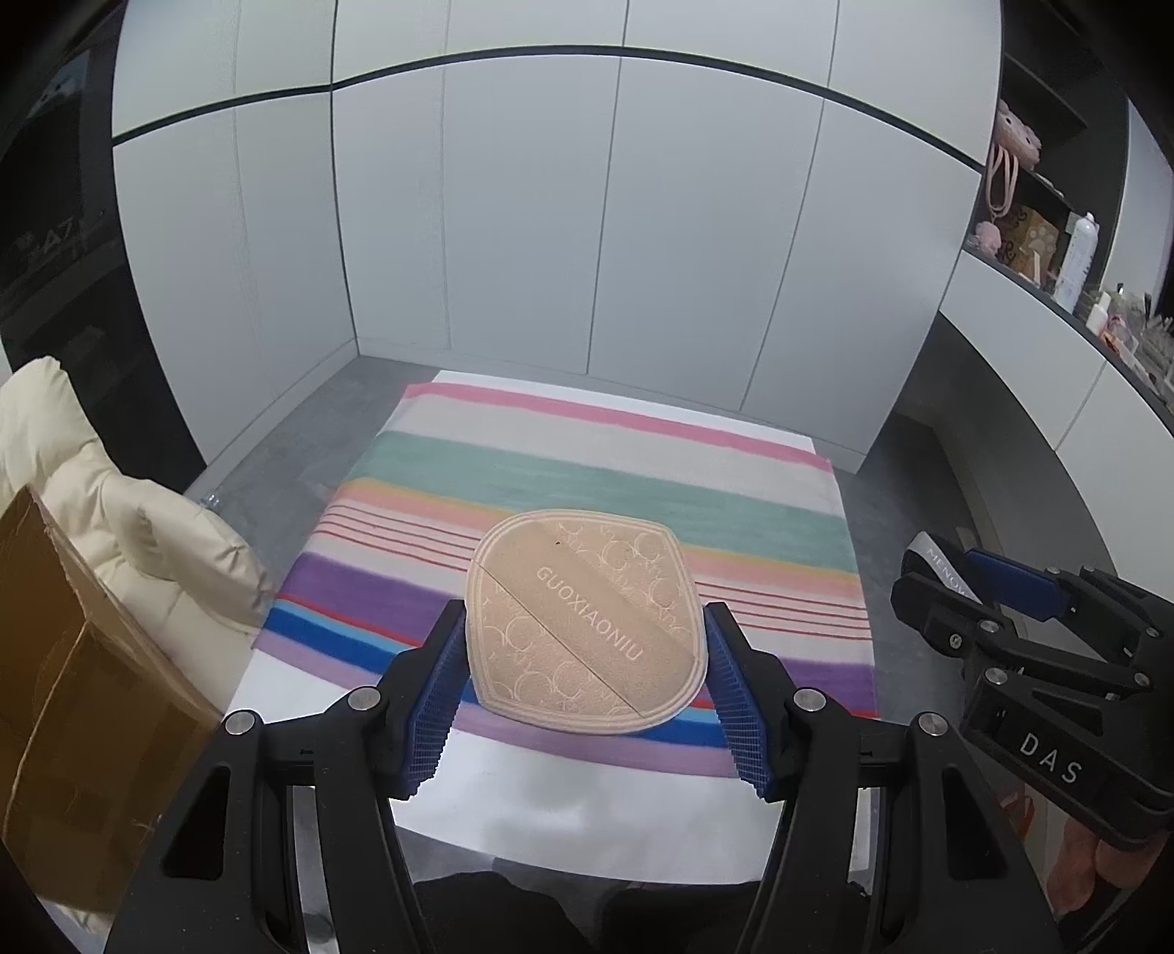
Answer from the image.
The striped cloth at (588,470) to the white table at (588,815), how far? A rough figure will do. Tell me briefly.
About 345 mm, straight-line.
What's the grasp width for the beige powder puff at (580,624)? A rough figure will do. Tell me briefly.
Just about 60 mm.
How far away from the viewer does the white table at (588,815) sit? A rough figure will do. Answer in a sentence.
That's 257 mm.
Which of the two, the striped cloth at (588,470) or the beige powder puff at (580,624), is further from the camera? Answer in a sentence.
I think the striped cloth.
